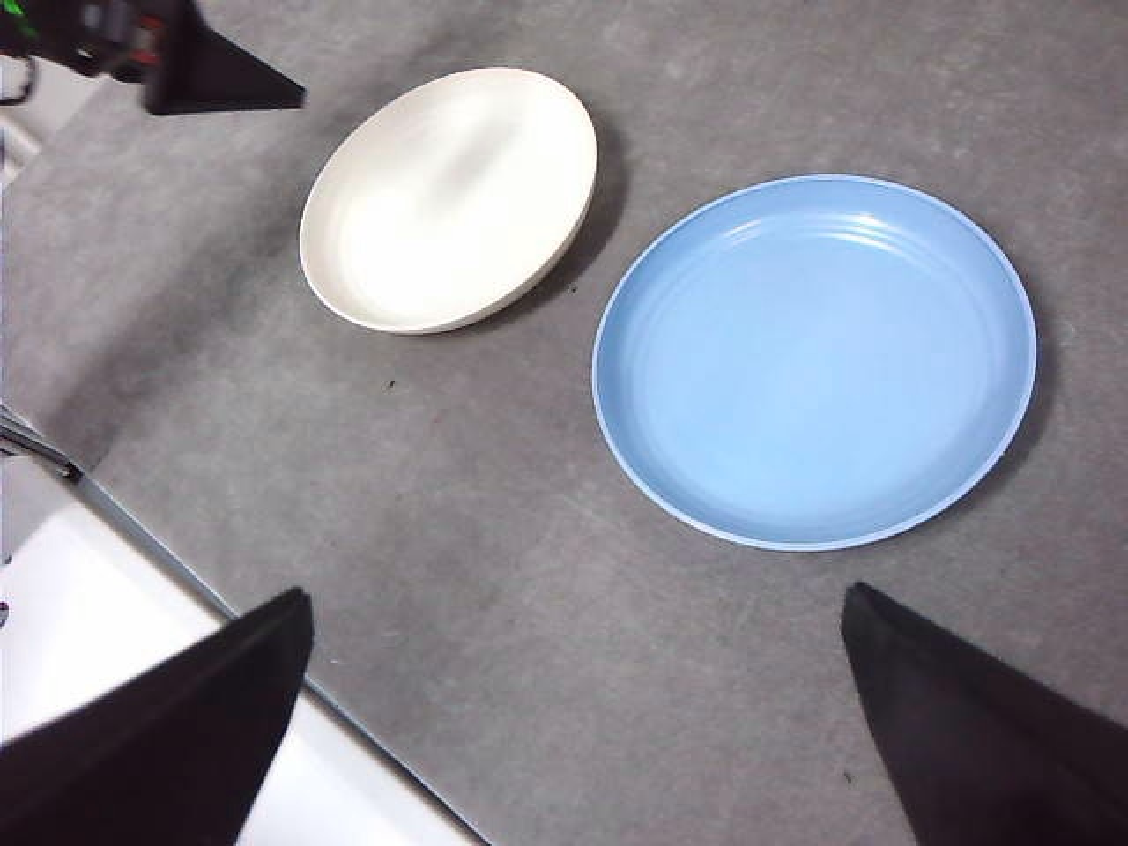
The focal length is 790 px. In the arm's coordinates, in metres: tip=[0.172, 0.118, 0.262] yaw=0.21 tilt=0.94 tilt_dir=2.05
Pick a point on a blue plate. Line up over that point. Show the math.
Blue plate: at (813, 369)
Where the gripper would land: (783, 781)
Gap right in the picture ~ 0.039 m
Gap up in the picture ~ 0.182 m
Picture right, in the arm's axes = (cos(yaw), sin(yaw)) = (cos(0.21), sin(0.21)) = (0.978, 0.208)
Picture up, in the arm's axes = (-sin(yaw), cos(yaw)) = (-0.208, 0.978)
Move = gap right * picture right + gap up * picture up = 0.039 * (0.978, 0.208) + 0.182 * (-0.208, 0.978) = (0.000, 0.186) m
New position = tip + move = (0.172, 0.118) + (0.000, 0.186) = (0.172, 0.304) m
Length of the move = sqrt(0.000**2 + 0.186**2) = 0.186 m
Lined up already (within 0.02 m)? 0.186 >= 0.02, so no
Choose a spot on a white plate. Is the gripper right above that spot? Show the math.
White plate: at (448, 203)
Where the gripper would land: (783, 781)
Gap right in the picture ~ -0.168 m
Gap up in the picture ~ 0.345 m
Picture right, in the arm's axes = (cos(yaw), sin(yaw)) = (cos(0.21), sin(0.21)) = (0.978, 0.208)
Picture up, in the arm's axes = (-sin(yaw), cos(yaw)) = (-0.208, 0.978)
Move = gap right * picture right + gap up * picture up = -0.168 * (0.978, 0.208) + 0.345 * (-0.208, 0.978) = (-0.236, 0.302) m
New position = tip + move = (0.172, 0.118) + (-0.236, 0.302) = (-0.064, 0.420) m
Length of the move = sqrt((-0.236)**2 + 0.302**2) = 0.383 m
Lined up (within 0.02 m)? 0.383 >= 0.02, so no
